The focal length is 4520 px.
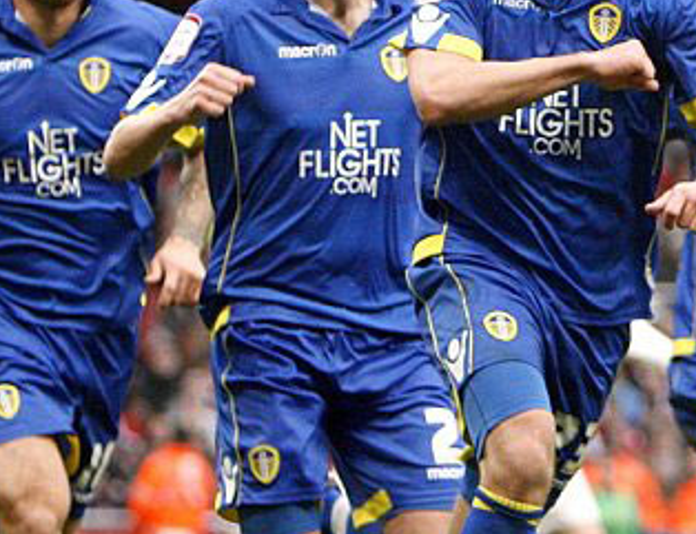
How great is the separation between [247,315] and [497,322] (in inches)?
63.2

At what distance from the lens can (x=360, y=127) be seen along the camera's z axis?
1296 cm

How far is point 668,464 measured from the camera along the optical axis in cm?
3939

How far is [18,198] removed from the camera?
13886 millimetres

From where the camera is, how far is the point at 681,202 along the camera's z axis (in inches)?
416

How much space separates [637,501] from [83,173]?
74.0 ft

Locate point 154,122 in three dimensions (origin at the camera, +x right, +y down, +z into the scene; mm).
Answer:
(-529, -393, 12349)

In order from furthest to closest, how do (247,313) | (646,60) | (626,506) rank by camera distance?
(626,506)
(247,313)
(646,60)

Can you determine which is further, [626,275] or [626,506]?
[626,506]

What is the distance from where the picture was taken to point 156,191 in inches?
565

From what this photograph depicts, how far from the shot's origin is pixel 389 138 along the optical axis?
13.0 metres

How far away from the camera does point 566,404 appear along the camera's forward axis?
39.3 feet

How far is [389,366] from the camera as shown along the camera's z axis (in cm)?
1299

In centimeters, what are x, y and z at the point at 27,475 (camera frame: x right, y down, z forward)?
(-95, 62, 1341)

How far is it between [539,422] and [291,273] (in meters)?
2.01

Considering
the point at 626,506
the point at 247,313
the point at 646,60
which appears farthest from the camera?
the point at 626,506

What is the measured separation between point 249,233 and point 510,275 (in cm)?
148

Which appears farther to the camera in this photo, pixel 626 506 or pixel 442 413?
pixel 626 506

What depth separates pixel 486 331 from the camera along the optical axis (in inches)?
447

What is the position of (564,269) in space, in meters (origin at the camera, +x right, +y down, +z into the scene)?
(0.57, 0.01, 11.81)

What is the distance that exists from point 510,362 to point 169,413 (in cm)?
2686

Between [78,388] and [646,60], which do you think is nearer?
[646,60]

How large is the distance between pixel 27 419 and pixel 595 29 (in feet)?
8.87
